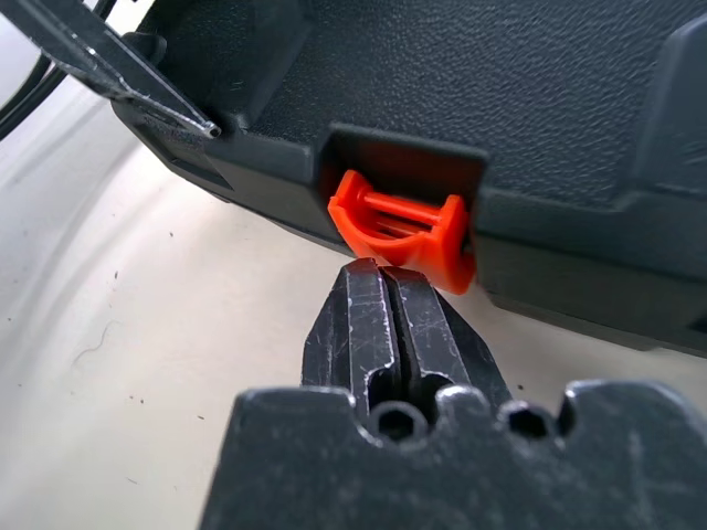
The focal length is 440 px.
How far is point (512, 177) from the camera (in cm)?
7.2
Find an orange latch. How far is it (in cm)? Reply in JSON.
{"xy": [403, 226], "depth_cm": 9.2}
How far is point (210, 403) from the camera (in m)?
0.14
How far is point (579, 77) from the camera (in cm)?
7.2
